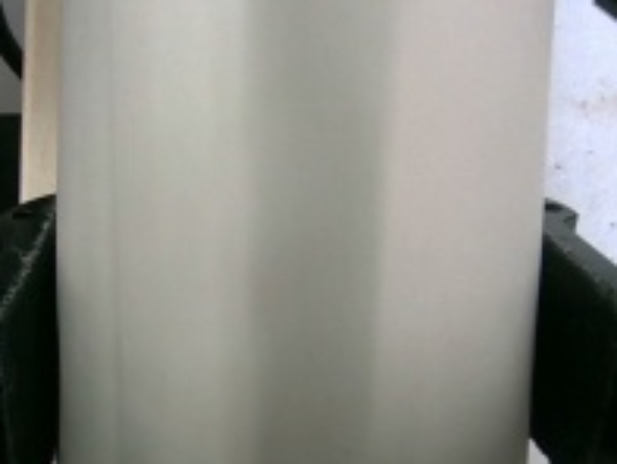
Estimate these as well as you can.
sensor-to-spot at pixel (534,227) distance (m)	0.072
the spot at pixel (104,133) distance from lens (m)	0.062
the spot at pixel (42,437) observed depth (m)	0.072
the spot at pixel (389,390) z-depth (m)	0.061
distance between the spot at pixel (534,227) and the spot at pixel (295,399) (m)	0.031
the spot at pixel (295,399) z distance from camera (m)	0.059
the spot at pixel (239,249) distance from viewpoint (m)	0.058
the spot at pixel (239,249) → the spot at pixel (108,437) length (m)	0.024
